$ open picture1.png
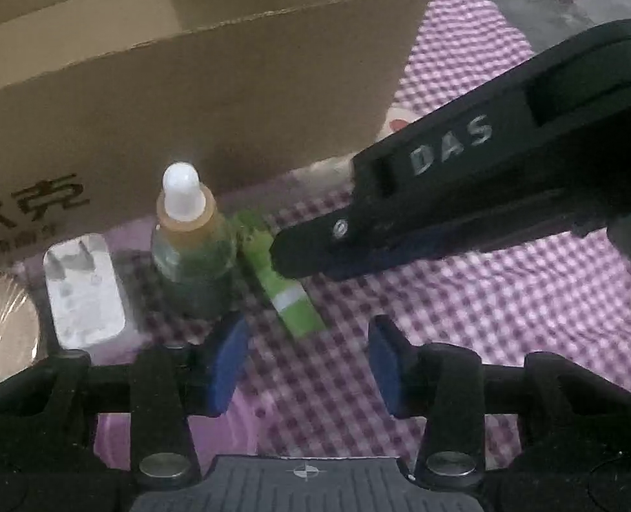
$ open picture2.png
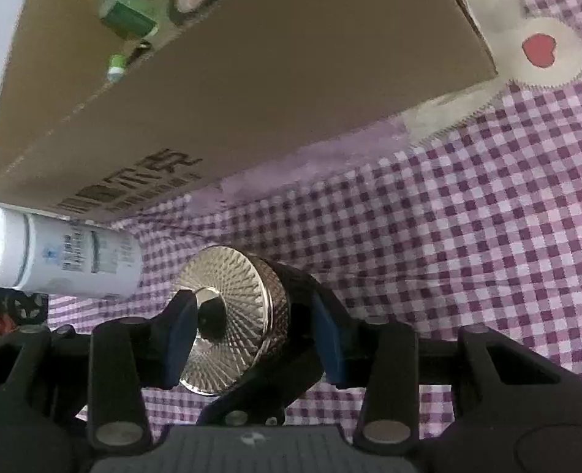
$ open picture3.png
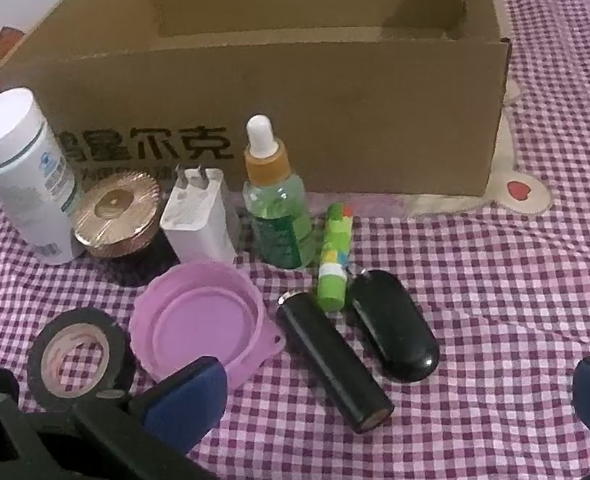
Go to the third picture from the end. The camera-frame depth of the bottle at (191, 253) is 15.3 cm.
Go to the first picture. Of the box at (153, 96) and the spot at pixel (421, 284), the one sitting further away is the spot at pixel (421, 284).
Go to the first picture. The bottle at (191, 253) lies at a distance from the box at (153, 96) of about 5.6 cm.
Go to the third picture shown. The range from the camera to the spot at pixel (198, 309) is 25.4 cm.
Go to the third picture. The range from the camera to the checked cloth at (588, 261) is 27.6 cm.
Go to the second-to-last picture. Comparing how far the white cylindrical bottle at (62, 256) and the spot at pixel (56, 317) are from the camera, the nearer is the white cylindrical bottle at (62, 256).
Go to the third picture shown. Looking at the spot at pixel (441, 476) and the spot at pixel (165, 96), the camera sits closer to the spot at pixel (441, 476).
